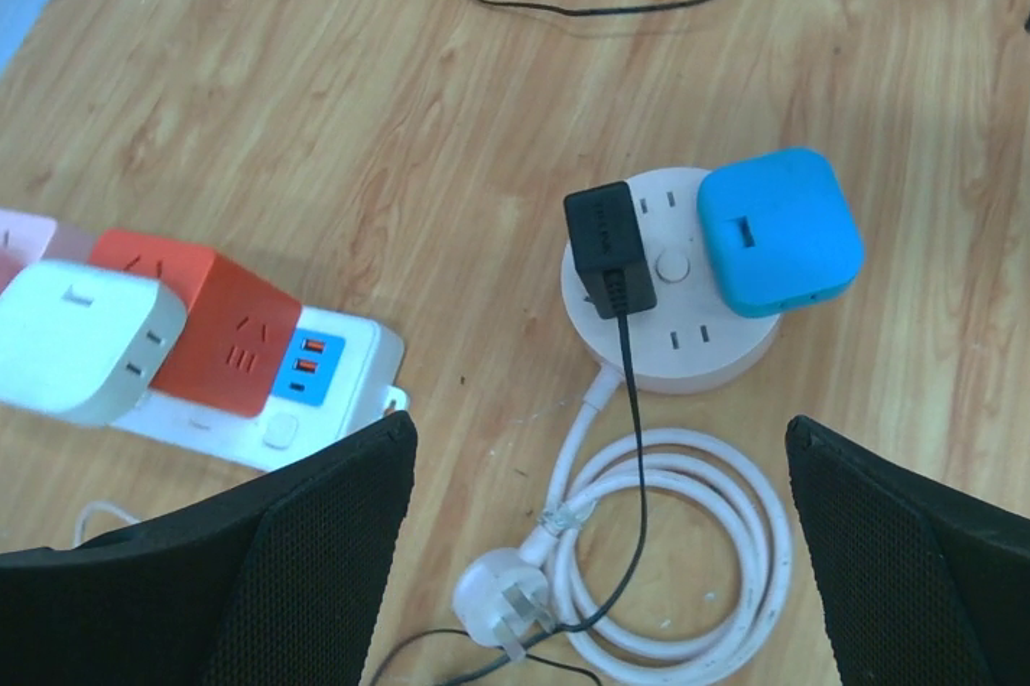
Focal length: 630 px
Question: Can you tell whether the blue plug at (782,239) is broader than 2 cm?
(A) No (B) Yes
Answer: B

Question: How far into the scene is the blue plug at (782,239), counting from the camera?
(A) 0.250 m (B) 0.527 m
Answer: A

